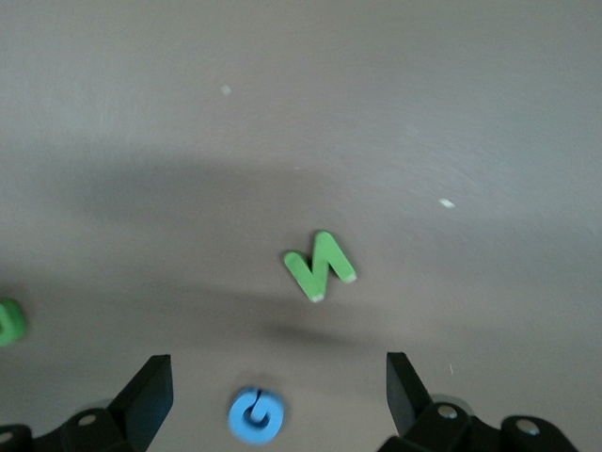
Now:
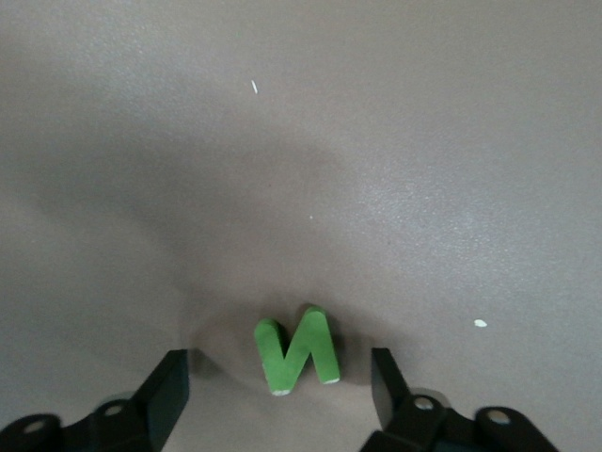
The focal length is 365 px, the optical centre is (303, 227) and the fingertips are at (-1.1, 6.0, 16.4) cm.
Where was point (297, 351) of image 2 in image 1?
[319, 265]
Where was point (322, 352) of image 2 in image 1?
[336, 260]
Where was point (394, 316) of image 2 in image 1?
[381, 219]
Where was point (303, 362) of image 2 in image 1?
[326, 271]
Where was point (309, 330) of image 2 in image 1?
[323, 247]
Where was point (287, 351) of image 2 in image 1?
[312, 267]
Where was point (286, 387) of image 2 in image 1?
[320, 293]
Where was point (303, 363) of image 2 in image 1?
[326, 273]
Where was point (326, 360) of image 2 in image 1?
[342, 264]
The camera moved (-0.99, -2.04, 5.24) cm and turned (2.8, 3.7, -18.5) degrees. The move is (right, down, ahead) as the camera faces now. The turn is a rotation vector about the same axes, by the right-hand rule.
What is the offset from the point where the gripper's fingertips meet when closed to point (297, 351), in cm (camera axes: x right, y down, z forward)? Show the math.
Same point in image 1: (319, 265)
Lens distortion: small
With the camera's turn undone = (319, 265) rotated by (-2.8, -3.7, 18.5) degrees = (280, 282)
Shift in y = 282 - 351 = -69 px
Pixels from centre = 282 - 227 = 55 px
Depth = (focal length · move down - pixels from centre · move ahead) / shift = (365 · (-2.04) - 55 · 5.24) / (-69) = (-744.6 - 288.2) / (-69) = -1032.8 / (-69) = 15.0 cm
Right of the camera = (x - centre x) · depth / focal length = (297 - 303) · 15.0 / 365 = -0.2 cm
Down from the camera = (y - centre y) · depth / focal length = (351 - 227) · 15.0 / 365 = 5.1 cm
From the fingertips = (right, down, depth) - fingertips = (-0.2, 5.1, 15.0) - (-1.1, 6.0, 16.4) = (0.9, -0.9, -1.4) cm
Is that point where the fingertips would close? maybe
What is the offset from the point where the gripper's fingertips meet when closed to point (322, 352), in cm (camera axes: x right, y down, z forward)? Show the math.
Same point in image 1: (336, 260)
Lens distortion: small
With the camera's turn undone = (336, 260) rotated by (-2.8, -3.7, 18.5) degrees = (298, 283)
Shift in y = 283 - 352 = -69 px
Pixels from centre = 283 - 227 = 56 px
Depth = (focal length · move down - pixels from centre · move ahead) / shift = (365 · (-2.04) - 56 · 5.24) / (-69) = (-744.6 - 293.44) / (-69) = -1038.04 / (-69) = 15.0 cm
Right of the camera = (x - centre x) · depth / focal length = (322 - 303) · 15.0 / 365 = 0.8 cm
Down from the camera = (y - centre y) · depth / focal length = (352 - 227) · 15.0 / 365 = 5.1 cm
From the fingertips = (right, down, depth) - fingertips = (0.8, 5.1, 15.0) - (-1.1, 6.0, 16.4) = (1.9, -0.9, -1.4) cm
Is that point where the fingertips would close? yes
